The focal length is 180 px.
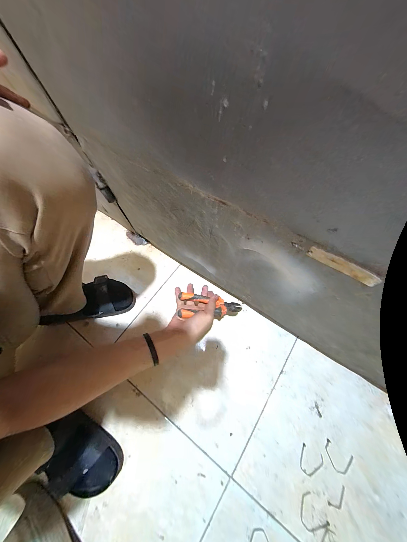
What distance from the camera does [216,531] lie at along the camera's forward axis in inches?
13.67

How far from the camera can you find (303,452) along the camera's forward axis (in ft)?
1.291

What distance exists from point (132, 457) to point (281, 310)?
1.520 ft

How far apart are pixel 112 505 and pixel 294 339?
1.762 ft

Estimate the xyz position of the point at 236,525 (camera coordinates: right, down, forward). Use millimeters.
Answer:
(66, 501, 351)

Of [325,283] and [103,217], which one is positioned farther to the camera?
[103,217]

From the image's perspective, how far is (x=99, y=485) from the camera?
0.359 metres

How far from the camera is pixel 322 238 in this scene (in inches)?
7.19

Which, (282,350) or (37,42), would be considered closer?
(37,42)

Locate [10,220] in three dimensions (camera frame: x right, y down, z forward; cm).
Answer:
(-18.9, -4.9, 17.5)

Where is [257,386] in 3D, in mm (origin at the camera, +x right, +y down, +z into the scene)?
(134, 287, 440)

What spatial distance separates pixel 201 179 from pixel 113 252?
49.9cm

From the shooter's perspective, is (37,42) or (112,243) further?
(112,243)

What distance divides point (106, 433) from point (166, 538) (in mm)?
220

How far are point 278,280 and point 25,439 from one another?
46.7 cm

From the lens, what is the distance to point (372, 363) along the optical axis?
13.04 inches

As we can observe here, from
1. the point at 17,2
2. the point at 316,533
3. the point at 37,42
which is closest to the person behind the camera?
the point at 17,2

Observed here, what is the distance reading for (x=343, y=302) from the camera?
24.7 centimetres

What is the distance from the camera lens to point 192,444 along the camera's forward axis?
40.1cm

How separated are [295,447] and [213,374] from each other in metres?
0.229

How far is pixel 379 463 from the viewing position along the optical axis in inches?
14.91

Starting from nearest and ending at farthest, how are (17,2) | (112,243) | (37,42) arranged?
1. (17,2)
2. (37,42)
3. (112,243)

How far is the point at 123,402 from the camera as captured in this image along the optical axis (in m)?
0.429
